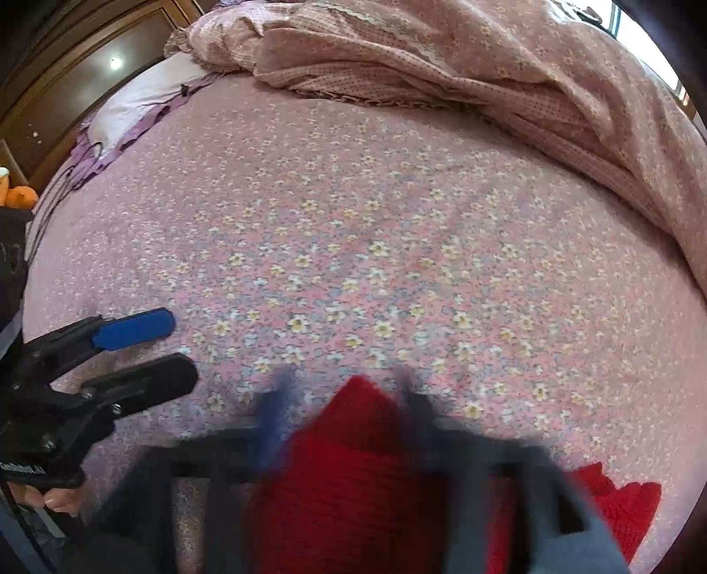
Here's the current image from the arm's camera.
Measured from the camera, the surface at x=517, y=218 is 0.17 meters away.
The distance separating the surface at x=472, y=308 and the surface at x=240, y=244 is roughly 0.17 meters.
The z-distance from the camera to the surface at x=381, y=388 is 0.14 meters.
